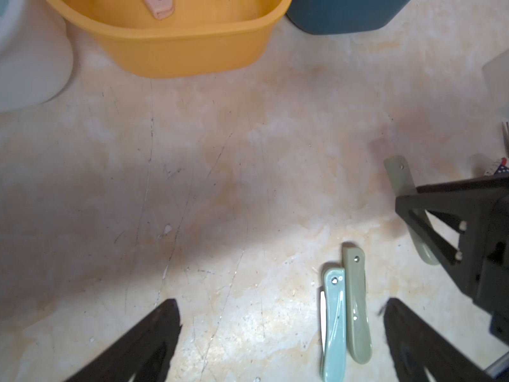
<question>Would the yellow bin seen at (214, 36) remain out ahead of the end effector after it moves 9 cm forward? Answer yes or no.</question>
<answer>yes</answer>
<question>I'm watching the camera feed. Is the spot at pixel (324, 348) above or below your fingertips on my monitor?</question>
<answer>below</answer>
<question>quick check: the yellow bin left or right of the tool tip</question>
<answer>left</answer>
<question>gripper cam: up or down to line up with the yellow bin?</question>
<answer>up</answer>
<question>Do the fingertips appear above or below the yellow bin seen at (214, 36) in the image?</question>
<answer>below</answer>
